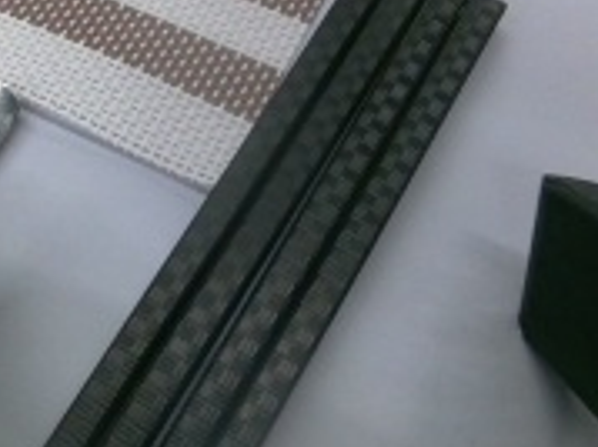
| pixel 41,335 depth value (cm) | 9.8 |
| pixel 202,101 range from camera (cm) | 11.7 |
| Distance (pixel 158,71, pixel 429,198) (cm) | 4.8 |
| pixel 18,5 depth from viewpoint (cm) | 12.0 |
